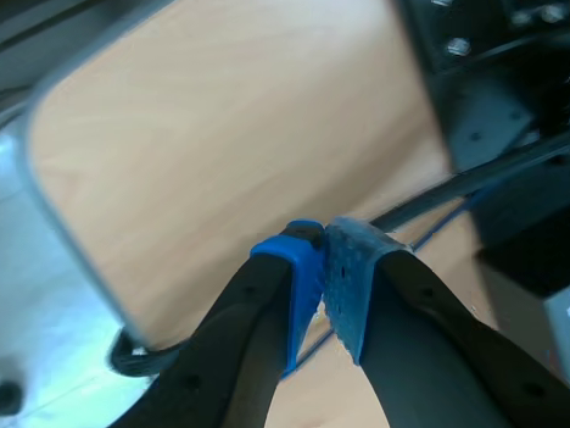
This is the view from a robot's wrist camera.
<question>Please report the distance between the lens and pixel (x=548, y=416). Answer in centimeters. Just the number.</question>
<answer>6.2</answer>
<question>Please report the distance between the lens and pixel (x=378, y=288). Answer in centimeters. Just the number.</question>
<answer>10.3</answer>
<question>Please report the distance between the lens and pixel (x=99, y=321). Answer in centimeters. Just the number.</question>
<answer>108.7</answer>
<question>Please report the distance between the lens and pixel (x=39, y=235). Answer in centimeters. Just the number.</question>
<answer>101.0</answer>
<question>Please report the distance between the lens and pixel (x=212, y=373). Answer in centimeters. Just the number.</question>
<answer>7.1</answer>
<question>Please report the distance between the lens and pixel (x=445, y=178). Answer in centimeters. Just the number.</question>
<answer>33.0</answer>
